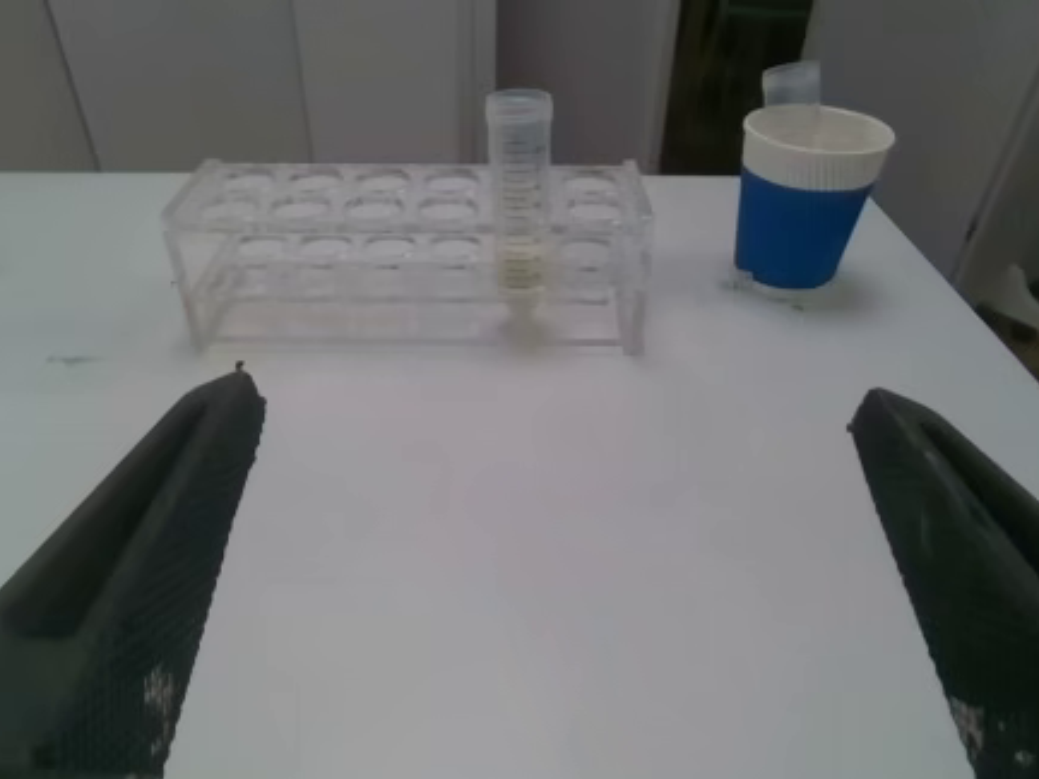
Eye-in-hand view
Operator: Before the grasp: does the blue-and-white paper cup fit within a 5 in grip aperture? Yes or no?
Robot: Yes.
Operator: From the image, estimate how long the blue-and-white paper cup really is.
Robot: 4.0 in.
Operator: What's the camera depth reading for the blue-and-white paper cup?
Robot: 16.5 in.
